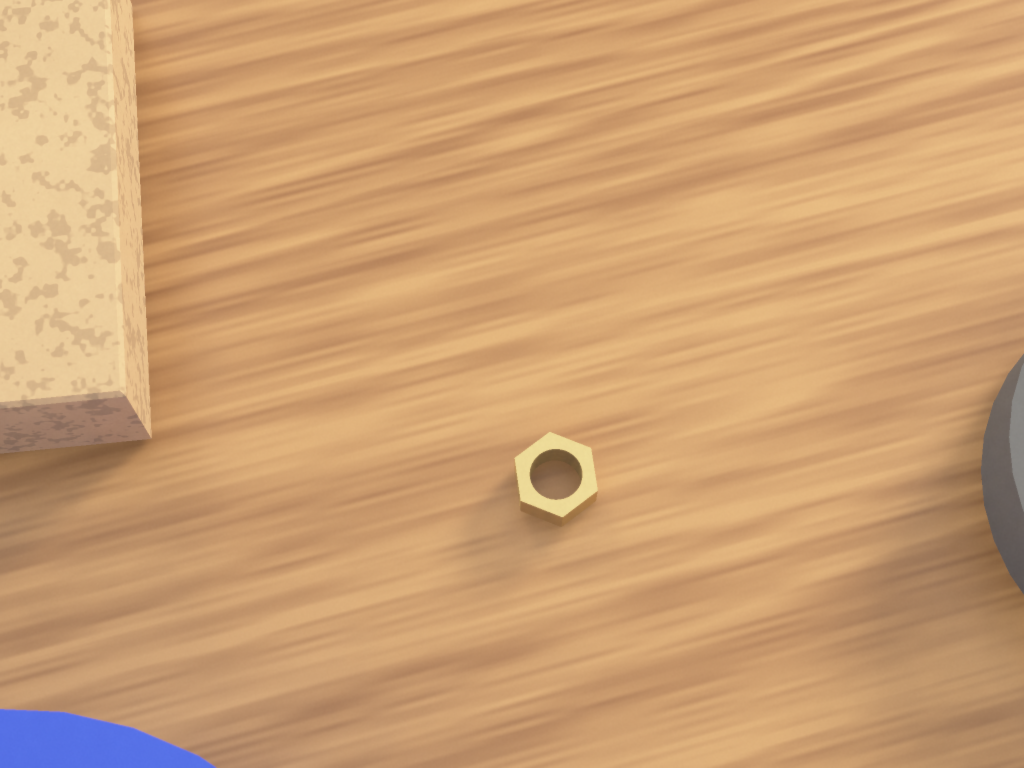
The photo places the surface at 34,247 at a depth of 30.6 cm.
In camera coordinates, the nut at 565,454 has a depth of 31.6 cm.
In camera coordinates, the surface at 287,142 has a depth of 33.9 cm.
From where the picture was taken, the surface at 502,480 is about 31.9 cm away.
